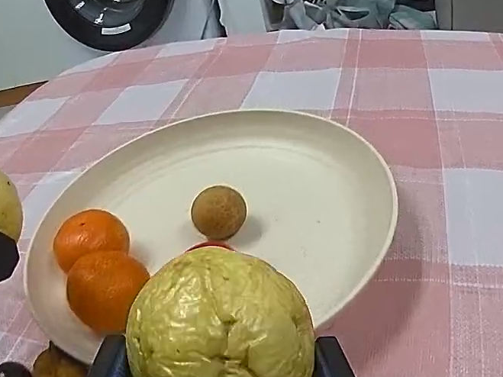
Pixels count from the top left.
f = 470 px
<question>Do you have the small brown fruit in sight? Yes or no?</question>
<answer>Yes</answer>
